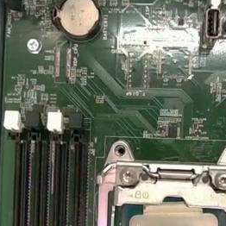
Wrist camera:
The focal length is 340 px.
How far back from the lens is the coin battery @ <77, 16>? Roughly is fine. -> 17 cm.
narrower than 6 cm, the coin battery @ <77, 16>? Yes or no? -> Yes.
